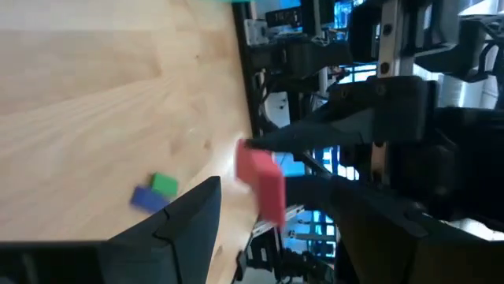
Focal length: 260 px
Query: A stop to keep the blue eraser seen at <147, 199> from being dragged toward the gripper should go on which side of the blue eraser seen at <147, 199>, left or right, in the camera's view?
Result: Right
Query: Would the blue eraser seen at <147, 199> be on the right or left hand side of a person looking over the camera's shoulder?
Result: Left
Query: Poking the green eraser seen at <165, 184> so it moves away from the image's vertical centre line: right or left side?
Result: Right
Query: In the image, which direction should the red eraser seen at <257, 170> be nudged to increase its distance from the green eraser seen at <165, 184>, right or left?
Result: Right
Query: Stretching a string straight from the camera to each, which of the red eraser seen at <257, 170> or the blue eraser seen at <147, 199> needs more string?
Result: The blue eraser
